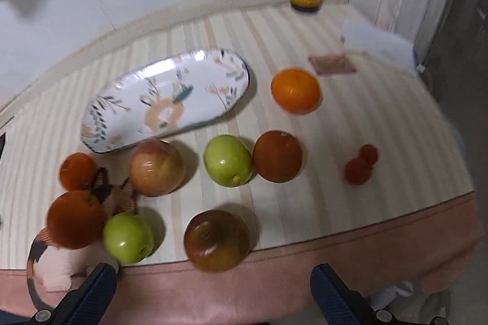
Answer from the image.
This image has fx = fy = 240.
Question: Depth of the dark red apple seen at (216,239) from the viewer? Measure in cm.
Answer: 20.8 cm

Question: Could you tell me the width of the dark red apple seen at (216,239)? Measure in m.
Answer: 0.063 m

